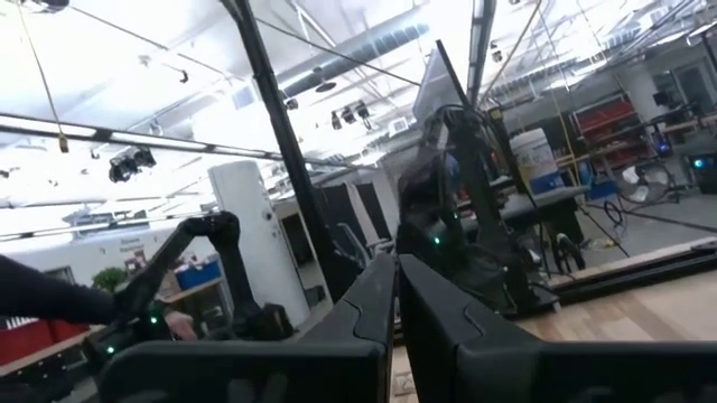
Q: What is the depth value of point [197, 53]? Give it in metres. Roughly is fine.
A: About 3.4 m
Q: How far away from the viewer does point [682, 91] sit? Give it in metres. Roughly is fine.
A: About 4.1 m
Q: Need the closer of point [370, 149] and point [338, 46] to the camera.
A: Point [338, 46]
Q: Give an estimate of the distance between point [370, 149] and point [682, 91]. Give it in metres. Roughly is fine.
A: About 3.7 m
Q: Need depth of point [36, 207] from the camera. Give it in metres. Roughly is fine.
A: About 4.2 m
Q: Point [192, 199] — depth? Give it in metres. Roughly is fine.
A: About 4.8 m
Q: What distance is point [640, 105] from the camera at? Give it in metres. Roughly is fine.
A: About 4.3 m
